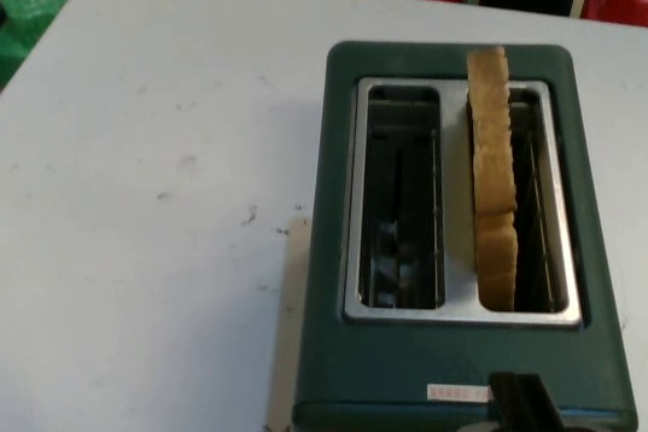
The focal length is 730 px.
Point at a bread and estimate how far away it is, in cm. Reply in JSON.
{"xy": [492, 192], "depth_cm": 27.1}
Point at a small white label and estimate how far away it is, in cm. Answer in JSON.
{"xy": [456, 391], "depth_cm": 26.7}
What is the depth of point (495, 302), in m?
0.302
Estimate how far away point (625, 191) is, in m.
0.533
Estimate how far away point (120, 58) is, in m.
0.609
